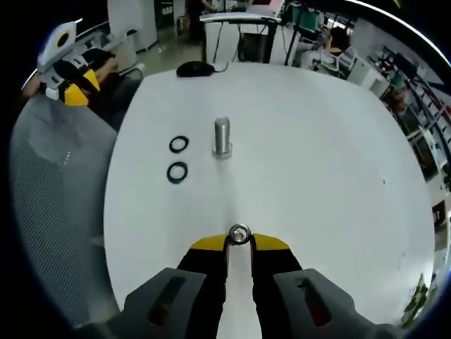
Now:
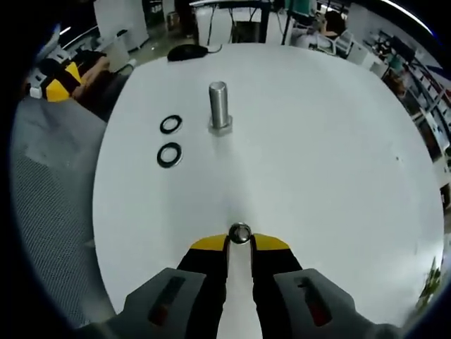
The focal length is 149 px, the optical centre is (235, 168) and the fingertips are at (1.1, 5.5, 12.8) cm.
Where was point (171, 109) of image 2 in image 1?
[178, 129]
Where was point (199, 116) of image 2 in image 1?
[204, 138]
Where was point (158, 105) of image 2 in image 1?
[166, 123]
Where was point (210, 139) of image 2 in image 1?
[213, 162]
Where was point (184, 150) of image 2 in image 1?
[190, 169]
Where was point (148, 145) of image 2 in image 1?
[157, 161]
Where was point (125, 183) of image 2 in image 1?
[136, 192]
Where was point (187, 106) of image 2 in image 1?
[193, 126]
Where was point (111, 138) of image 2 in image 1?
[122, 148]
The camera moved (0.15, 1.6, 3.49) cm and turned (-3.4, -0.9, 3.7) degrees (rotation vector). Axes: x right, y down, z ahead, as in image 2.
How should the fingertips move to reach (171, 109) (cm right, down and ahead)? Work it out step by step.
In image 1: (178, 129)
Lens distortion: too large to triangulate
Depth ≈ 21.2 cm
Right of the camera ≈ -10.3 cm
Down from the camera ≈ -9.5 cm
Offset = (right, down, depth) - fingertips = (-10.3, -9.5, 21.2) - (1.1, 5.5, 12.8) = (-11.4, -15.0, 8.4) cm
Would the fingertips close on that exact spot? no
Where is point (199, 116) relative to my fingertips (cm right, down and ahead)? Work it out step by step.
In image 1: (204, 138)
Lens distortion: too large to triangulate
Depth ≈ 20.3 cm
Right of the camera ≈ -5.3 cm
Down from the camera ≈ -7.5 cm
Offset = (right, down, depth) - fingertips = (-5.3, -7.5, 20.3) - (1.1, 5.5, 12.8) = (-6.4, -13.0, 7.5) cm
Would the fingertips close on that exact spot? no
